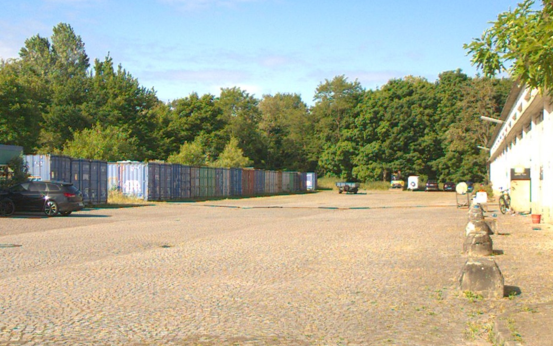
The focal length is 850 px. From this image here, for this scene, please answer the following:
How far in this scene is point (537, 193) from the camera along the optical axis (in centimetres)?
3351

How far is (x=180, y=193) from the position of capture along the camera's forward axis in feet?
212

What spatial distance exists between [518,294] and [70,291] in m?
5.95

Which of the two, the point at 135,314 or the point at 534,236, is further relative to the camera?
the point at 534,236

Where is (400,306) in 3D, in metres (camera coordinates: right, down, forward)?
(1.43, 1.48, 10.14)

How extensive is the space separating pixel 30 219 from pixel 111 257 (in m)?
15.9

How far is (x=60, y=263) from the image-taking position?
1628 cm

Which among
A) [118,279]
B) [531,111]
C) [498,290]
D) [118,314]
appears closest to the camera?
[118,314]

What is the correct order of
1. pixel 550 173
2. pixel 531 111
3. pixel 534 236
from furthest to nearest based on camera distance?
1. pixel 531 111
2. pixel 550 173
3. pixel 534 236

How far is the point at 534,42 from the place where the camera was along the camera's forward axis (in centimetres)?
731

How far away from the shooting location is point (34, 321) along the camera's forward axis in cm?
910

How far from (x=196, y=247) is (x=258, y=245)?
59.8 inches

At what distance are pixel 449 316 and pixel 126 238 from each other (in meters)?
14.5

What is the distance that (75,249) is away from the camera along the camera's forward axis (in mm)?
19075

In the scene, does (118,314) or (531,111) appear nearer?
(118,314)

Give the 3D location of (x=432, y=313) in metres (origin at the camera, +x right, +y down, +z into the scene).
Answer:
(1.74, 1.51, 9.81)

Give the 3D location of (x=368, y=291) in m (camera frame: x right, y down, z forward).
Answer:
(1.20, 1.49, 11.42)

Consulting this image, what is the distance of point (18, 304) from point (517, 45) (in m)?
6.50

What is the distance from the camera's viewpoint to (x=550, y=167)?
27.7 m

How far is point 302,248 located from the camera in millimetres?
18866

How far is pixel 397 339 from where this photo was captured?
824 cm

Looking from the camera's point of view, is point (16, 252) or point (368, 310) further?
point (16, 252)

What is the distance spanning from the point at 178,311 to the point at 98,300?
4.93 feet
